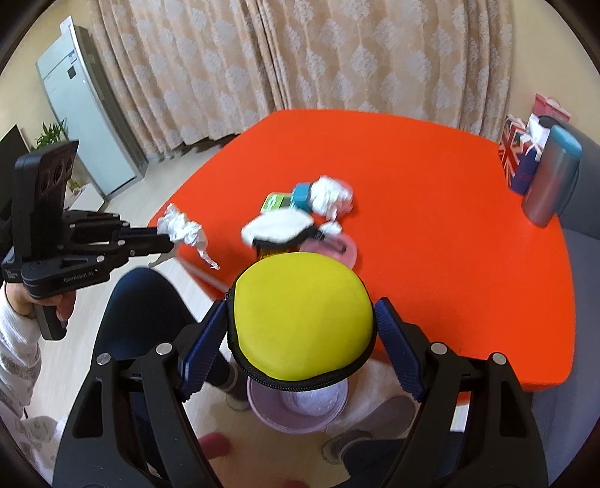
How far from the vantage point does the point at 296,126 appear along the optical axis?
1.694 ft

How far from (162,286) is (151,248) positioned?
7.46 inches

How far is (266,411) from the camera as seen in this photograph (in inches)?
16.62

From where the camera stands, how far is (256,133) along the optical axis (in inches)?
20.93

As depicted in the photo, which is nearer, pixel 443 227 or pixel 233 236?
pixel 443 227

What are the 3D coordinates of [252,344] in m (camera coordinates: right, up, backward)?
(-0.021, -0.043, -0.091)

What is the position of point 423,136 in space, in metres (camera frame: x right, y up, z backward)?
(0.267, 0.230, -0.406)

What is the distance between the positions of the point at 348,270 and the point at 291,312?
0.040 metres

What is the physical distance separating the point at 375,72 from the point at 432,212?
1041 millimetres

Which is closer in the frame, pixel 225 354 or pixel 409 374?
pixel 409 374

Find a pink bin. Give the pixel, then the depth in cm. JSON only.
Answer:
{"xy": [296, 407], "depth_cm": 50.2}

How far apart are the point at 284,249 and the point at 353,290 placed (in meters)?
0.135

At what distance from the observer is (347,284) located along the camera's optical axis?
115 mm

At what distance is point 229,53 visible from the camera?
0.924m

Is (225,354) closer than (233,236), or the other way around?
(233,236)

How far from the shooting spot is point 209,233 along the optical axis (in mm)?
331

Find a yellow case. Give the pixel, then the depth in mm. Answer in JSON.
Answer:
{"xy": [300, 315], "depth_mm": 100}

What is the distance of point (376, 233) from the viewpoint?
27.4 cm

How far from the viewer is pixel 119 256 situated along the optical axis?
0.464 feet
